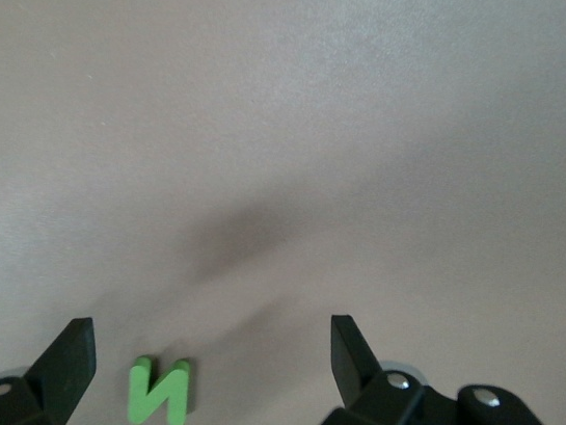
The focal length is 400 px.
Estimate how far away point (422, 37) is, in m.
0.197
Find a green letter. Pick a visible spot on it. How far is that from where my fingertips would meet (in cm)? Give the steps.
Where the fingertips would meet: pixel (212, 323), depth ≈ 16.4 cm
Green letter: pixel (170, 388), depth ≈ 20.4 cm
Ahead = object depth - fingertip depth = 20.4 - 16.4 = 4.0 cm
Right of the fingertips ≈ -2.4 cm
Down from the fingertips ≈ 4.8 cm
Straight-line distance = sqrt(ahead^2 + right^2 + down^2) = sqrt(4.0^2 + (-2.4)^2 + 4.8^2) = 6.7 cm
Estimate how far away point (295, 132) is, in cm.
20.0
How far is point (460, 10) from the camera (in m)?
0.196
